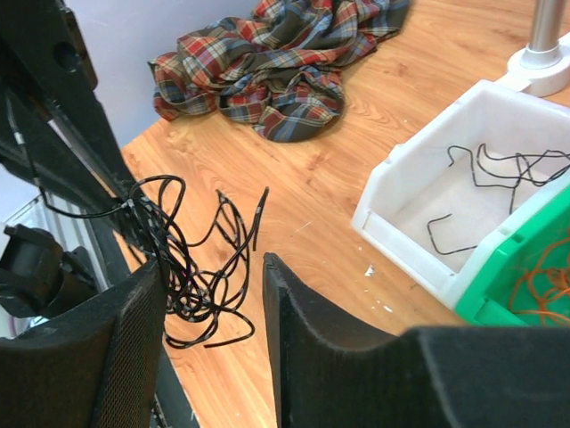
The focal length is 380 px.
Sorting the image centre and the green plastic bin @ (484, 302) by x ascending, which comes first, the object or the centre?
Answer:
the centre
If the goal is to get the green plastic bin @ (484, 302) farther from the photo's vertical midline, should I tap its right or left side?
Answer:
left
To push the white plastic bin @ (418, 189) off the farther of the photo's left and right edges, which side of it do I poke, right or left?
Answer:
right
